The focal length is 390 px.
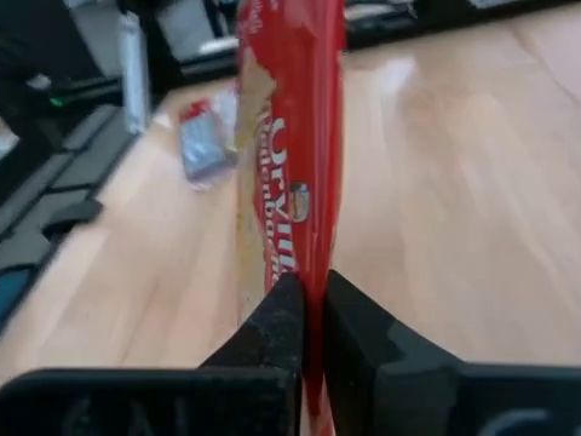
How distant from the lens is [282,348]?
2.49 inches

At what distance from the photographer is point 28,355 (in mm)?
241

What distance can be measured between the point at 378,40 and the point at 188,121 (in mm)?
246

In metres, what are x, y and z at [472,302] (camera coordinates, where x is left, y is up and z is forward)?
(-0.091, -0.042, 0.202)

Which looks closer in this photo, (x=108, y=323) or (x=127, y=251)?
(x=108, y=323)

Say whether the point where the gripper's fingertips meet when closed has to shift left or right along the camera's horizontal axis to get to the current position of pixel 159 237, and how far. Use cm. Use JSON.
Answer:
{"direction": "left", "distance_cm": 10.6}

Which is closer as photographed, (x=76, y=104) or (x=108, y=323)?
(x=108, y=323)

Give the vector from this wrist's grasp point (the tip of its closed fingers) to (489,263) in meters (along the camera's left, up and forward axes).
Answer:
(-0.103, -0.005, 0.107)

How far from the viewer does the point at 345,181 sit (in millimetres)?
298

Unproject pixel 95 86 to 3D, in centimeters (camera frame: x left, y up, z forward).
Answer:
(29.8, 20.0, 57.6)

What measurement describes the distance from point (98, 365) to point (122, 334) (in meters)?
0.022

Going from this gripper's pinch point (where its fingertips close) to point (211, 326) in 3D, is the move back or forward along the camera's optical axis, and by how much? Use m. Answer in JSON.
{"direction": "forward", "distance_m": 0.117}

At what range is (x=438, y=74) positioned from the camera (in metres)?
0.385

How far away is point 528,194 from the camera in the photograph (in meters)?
0.247

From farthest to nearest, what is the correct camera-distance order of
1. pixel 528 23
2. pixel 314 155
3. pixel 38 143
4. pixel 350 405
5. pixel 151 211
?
pixel 38 143 → pixel 528 23 → pixel 151 211 → pixel 314 155 → pixel 350 405

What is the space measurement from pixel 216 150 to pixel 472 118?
217mm

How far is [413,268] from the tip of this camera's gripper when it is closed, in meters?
0.134

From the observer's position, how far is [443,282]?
8.43 inches

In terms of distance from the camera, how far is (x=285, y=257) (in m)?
0.111

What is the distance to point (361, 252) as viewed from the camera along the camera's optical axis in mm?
243

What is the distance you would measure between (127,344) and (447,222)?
8.21 inches

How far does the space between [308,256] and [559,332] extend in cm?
14.8

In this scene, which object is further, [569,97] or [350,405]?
[569,97]

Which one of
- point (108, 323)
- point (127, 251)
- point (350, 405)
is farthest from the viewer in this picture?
point (127, 251)

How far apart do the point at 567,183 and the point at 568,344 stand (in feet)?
0.370

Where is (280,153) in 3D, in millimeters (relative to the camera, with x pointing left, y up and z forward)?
(3, 18, 112)

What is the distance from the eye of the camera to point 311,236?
0.324 feet
